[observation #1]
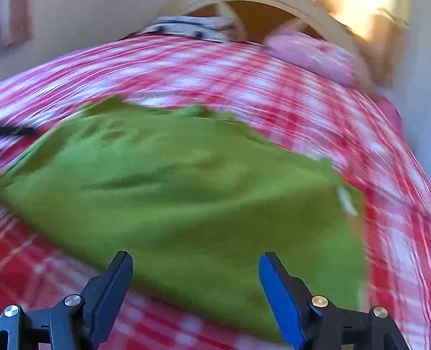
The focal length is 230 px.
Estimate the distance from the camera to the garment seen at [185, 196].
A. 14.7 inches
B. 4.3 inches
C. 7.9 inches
C. 7.9 inches

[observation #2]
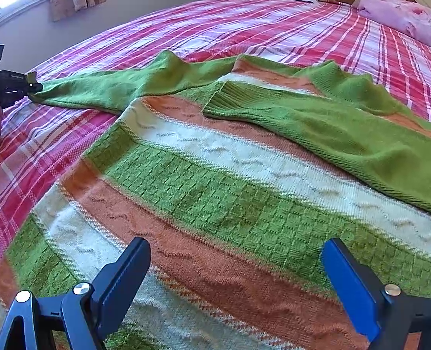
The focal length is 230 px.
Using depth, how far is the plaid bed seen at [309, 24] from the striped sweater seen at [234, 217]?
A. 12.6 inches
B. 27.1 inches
B. 27.1 inches

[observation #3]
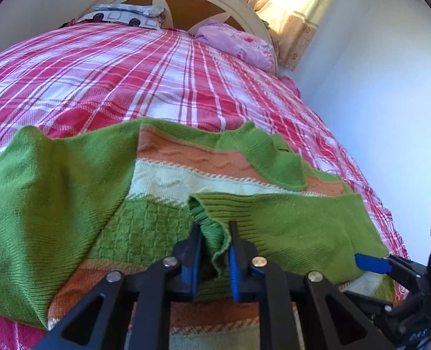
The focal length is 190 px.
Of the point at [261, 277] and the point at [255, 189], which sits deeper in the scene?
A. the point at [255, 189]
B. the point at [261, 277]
A. the point at [255, 189]

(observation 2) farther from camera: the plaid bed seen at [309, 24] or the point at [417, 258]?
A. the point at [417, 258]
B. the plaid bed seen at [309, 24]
B. the plaid bed seen at [309, 24]

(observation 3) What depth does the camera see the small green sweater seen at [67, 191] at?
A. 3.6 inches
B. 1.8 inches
A. 3.6 inches

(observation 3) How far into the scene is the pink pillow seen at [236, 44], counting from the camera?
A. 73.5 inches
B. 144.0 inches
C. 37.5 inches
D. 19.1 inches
C. 37.5 inches

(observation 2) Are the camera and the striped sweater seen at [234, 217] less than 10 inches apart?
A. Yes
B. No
A. Yes

